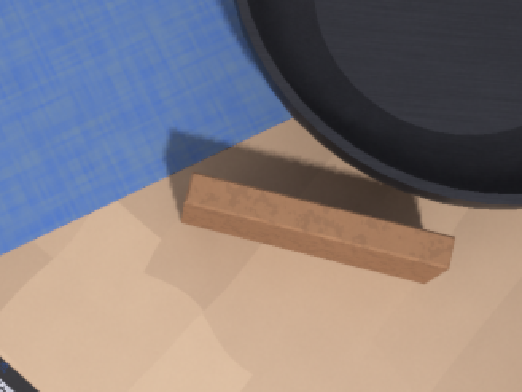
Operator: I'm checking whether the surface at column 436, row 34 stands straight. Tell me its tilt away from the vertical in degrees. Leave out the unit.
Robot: 90
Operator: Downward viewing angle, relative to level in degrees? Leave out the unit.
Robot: 76
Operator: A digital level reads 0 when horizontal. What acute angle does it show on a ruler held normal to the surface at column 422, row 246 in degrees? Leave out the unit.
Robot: 90
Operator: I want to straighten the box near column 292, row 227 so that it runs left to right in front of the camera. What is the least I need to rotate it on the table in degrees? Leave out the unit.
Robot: 13
